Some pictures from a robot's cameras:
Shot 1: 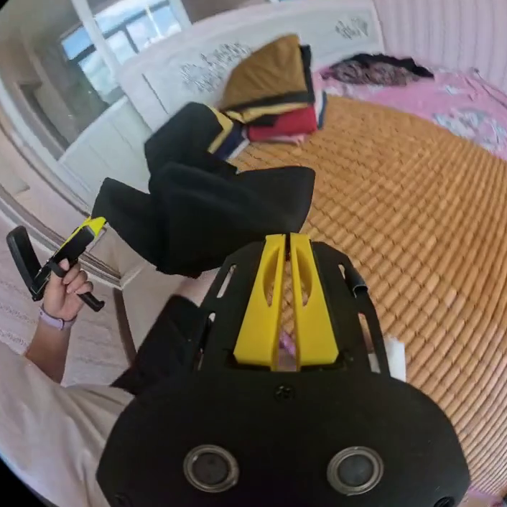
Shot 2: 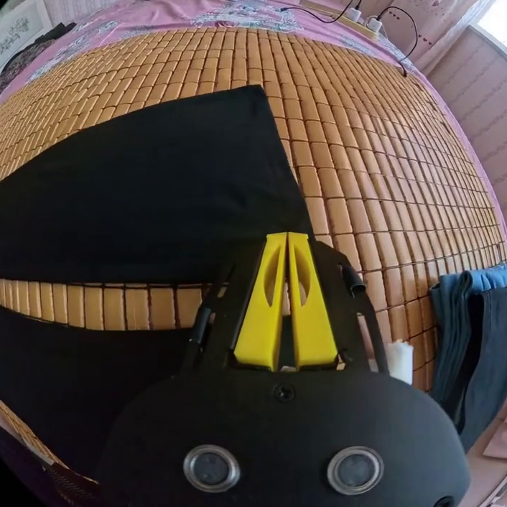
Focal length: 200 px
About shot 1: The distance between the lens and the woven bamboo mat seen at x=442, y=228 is 30.8 centimeters.
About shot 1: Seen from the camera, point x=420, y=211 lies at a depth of 34.8 centimeters.
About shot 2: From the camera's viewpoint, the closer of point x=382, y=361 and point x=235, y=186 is point x=382, y=361.
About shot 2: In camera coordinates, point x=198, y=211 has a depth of 18.5 centimeters.
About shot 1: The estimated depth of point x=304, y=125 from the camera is 59.6 centimeters.
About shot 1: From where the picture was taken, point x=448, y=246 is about 28.8 centimeters away.
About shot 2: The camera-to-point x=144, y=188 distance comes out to 18.6 centimeters.
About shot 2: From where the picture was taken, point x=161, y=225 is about 17.9 centimeters away.
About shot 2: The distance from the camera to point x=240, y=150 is 20.5 centimeters.
